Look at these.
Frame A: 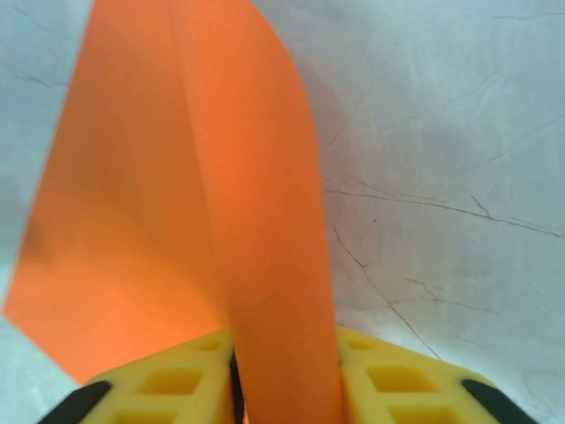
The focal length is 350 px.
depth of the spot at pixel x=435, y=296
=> About 0.107 m.
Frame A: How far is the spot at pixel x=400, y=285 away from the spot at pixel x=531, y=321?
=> It's about 0.037 m.
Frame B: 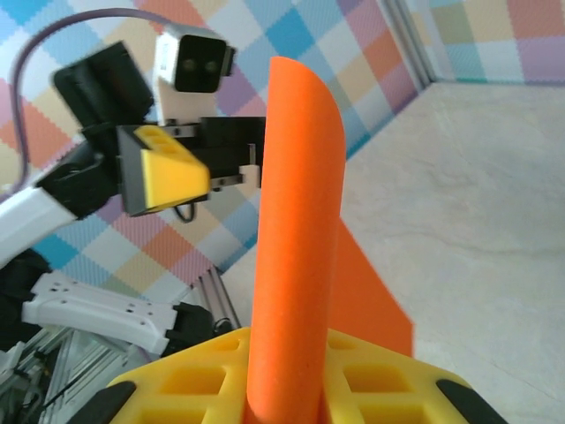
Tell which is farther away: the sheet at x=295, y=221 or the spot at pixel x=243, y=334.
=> Looks like the spot at pixel x=243, y=334.
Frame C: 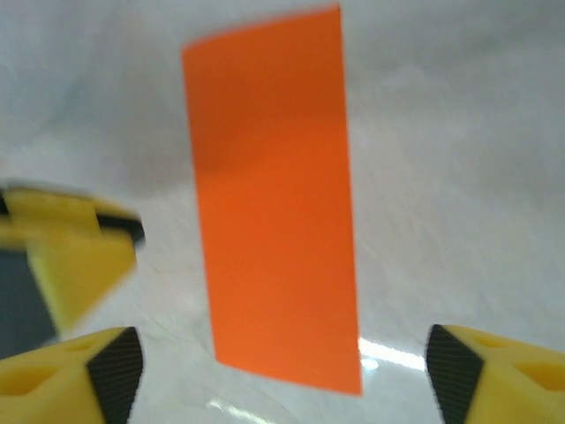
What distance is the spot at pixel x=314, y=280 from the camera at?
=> The spot at pixel x=314, y=280 sits about 0.180 m away.
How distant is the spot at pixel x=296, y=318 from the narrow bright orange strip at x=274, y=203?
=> About 0.064 m, straight-line.
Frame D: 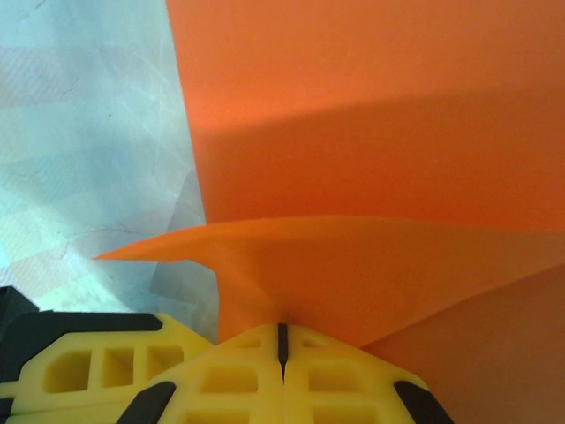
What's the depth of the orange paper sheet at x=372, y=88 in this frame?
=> About 0.057 m.
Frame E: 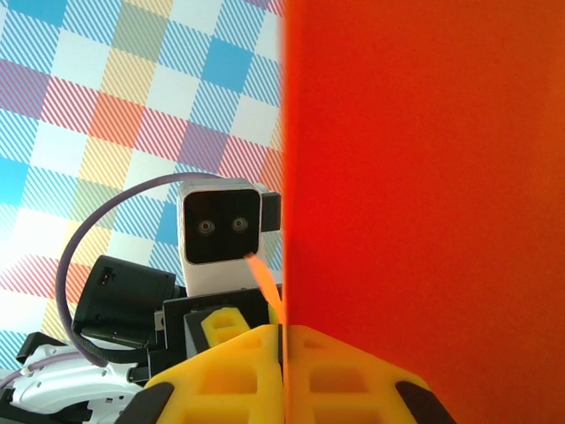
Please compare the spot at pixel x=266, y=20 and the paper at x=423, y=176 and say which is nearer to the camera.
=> That would be the paper at x=423, y=176.
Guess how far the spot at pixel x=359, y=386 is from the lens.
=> 0.067 m.
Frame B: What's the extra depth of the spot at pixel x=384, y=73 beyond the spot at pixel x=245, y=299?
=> It's 0.151 m farther away.
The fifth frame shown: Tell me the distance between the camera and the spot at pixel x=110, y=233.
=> Roughly 0.706 m.
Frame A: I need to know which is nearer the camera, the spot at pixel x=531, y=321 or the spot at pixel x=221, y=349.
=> The spot at pixel x=221, y=349 is nearer.
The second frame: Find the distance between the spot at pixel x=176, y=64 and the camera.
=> Close to 0.246 m.
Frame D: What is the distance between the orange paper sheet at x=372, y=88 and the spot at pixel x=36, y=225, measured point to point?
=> Roughly 0.215 m.
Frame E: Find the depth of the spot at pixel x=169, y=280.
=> That's 0.265 m.
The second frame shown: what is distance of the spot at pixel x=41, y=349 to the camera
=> Estimated at 1.160 m.
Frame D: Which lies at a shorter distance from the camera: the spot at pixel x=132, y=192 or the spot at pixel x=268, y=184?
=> It looks like the spot at pixel x=268, y=184 is nearer.
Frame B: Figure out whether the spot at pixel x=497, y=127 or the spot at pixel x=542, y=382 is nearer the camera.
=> Should be the spot at pixel x=542, y=382.
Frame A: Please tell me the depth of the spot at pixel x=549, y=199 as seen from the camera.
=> The camera is 0.094 m from the spot at pixel x=549, y=199.
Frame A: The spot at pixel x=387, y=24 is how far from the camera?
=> 0.102 m.
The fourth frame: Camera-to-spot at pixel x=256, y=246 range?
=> Around 0.085 m.
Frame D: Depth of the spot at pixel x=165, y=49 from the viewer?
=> Looks like 0.086 m.
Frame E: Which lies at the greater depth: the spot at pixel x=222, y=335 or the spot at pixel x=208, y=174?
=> The spot at pixel x=208, y=174, I'd say.
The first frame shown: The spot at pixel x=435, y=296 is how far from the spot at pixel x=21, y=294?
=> It's about 0.192 m.
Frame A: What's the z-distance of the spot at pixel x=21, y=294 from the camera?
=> Depth: 0.175 m.
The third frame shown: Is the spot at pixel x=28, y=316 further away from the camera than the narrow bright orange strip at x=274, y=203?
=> no
